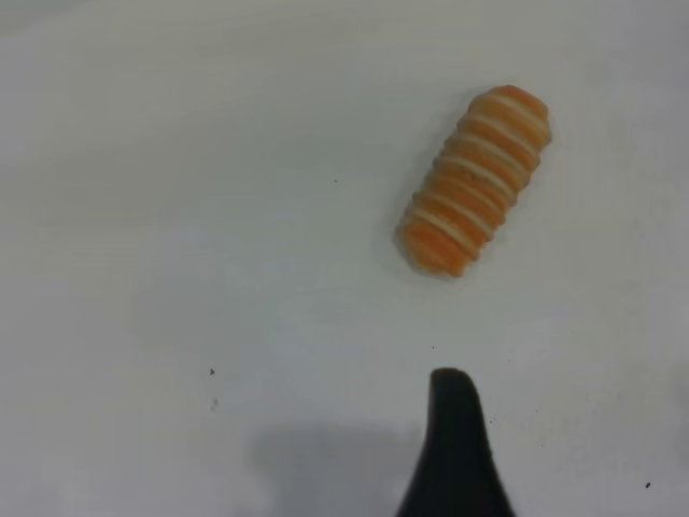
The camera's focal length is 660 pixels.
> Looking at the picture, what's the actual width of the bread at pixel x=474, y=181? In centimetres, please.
My estimate is 6.3 centimetres.
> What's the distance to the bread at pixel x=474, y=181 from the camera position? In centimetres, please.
About 44.3 centimetres.
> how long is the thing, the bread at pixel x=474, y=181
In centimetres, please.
That's around 14.8 centimetres.
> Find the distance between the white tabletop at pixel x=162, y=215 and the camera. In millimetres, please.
486 millimetres.
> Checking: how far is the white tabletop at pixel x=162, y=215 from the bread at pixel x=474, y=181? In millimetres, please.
About 227 millimetres.
